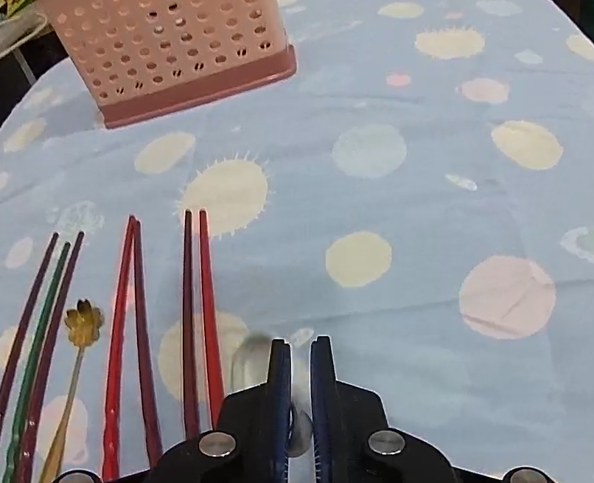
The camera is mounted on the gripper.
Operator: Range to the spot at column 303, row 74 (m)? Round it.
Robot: about 0.36 m
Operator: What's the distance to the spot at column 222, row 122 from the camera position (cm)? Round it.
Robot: about 35 cm
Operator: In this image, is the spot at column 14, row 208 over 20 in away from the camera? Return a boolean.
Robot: false
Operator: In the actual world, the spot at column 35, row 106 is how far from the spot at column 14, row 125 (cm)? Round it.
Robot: about 4 cm
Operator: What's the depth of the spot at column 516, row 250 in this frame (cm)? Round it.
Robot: about 22 cm
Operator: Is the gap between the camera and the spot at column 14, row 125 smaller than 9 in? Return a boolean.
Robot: false
